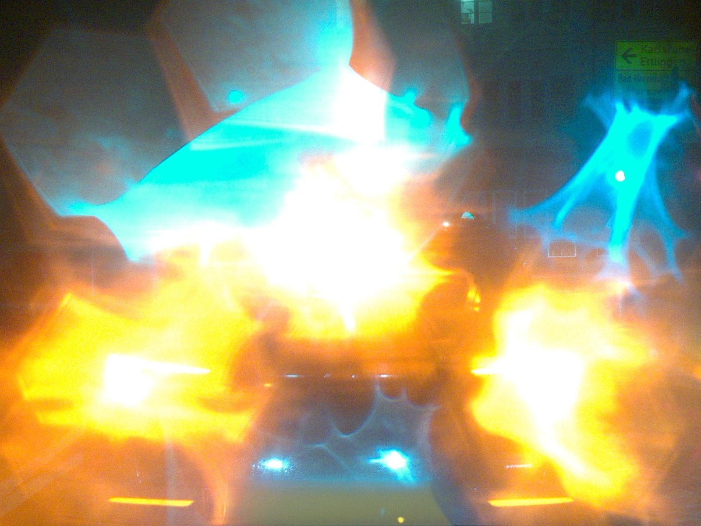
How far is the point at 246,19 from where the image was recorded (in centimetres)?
5040

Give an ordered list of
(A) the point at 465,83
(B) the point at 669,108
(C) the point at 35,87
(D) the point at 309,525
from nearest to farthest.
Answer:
(D) the point at 309,525, (B) the point at 669,108, (A) the point at 465,83, (C) the point at 35,87

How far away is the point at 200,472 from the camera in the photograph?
474 centimetres

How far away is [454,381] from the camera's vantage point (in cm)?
474

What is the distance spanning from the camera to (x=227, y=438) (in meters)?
4.75

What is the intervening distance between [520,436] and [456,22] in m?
45.3

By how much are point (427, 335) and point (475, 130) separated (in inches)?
1753

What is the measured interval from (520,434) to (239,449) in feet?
2.92

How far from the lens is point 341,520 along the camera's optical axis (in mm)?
4628

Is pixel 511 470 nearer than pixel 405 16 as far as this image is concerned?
Yes

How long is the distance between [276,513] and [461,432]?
2.06 feet

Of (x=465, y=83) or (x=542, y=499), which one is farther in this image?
(x=465, y=83)

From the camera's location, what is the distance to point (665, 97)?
26226mm

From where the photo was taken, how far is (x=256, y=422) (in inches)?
186

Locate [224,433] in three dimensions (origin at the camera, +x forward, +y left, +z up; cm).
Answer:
(475, 40, -54)

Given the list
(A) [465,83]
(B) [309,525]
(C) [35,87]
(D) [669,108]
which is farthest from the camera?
(C) [35,87]

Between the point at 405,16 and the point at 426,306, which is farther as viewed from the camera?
the point at 405,16

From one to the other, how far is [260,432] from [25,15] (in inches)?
2655

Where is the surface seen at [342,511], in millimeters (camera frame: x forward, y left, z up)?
(4648, 25, -763)

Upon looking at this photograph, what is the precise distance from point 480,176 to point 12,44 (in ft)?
98.6

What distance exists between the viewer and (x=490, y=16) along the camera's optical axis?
49.0 m

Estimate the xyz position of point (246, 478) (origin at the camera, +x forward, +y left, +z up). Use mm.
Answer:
(4714, 328, -672)

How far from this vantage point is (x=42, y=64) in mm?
71624
